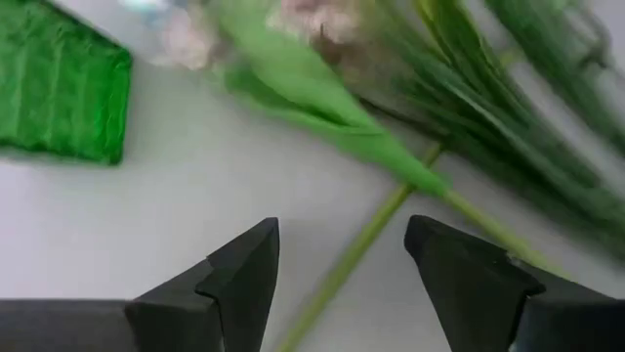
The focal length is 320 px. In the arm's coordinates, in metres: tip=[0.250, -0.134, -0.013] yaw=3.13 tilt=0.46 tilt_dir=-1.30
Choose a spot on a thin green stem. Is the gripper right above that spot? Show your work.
Thin green stem: pixel (344, 269)
Spot straight below the gripper: (344, 234)
Error right in the image: about -0.001 m
Error up in the image: about -0.011 m
Image right, in the arm's axes = (cos(yaw), sin(yaw)) = (cos(3.13), sin(3.13)) = (-1.000, 0.012)
Image up, in the arm's axes = (-sin(yaw), cos(yaw)) = (-0.012, -1.000)
Move = error right * image right + error up * image up = -0.001 * (-1.000, 0.012) + (-0.011) * (-0.012, -1.000) = (0.001, 0.011) m
Target = tip + move = (0.250, -0.134) + (0.001, 0.011) = (0.251, -0.123) m
Length of the move = sqrt(0.001^2 + 0.011^2) = 0.011 m
Lined up (within 0.02 m)? 0.011 < 0.02, so yes
